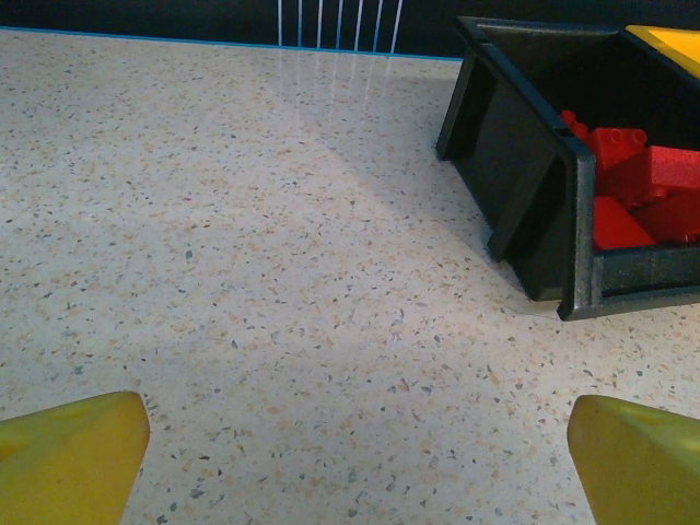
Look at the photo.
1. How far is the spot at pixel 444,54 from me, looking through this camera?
About 0.43 metres from the camera.
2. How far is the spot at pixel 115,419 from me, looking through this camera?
About 0.08 metres from the camera.
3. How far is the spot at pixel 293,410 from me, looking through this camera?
About 0.17 metres from the camera.
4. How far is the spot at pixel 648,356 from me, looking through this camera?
About 0.20 metres from the camera.
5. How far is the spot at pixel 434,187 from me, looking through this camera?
About 0.27 metres from the camera.
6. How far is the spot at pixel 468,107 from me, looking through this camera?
About 0.25 metres from the camera.
